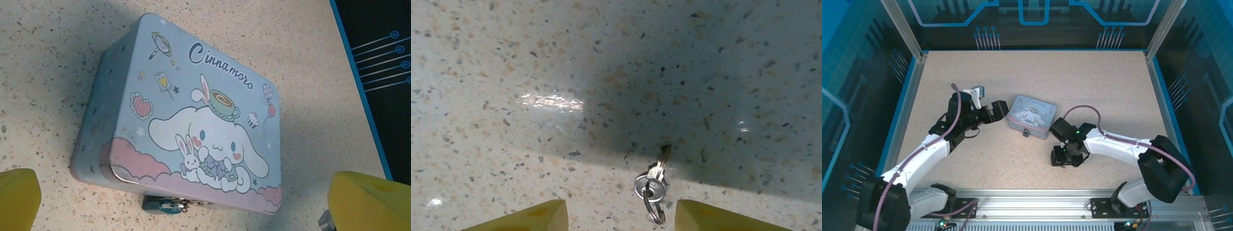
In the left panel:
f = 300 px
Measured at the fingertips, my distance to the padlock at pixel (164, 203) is 164 millimeters.
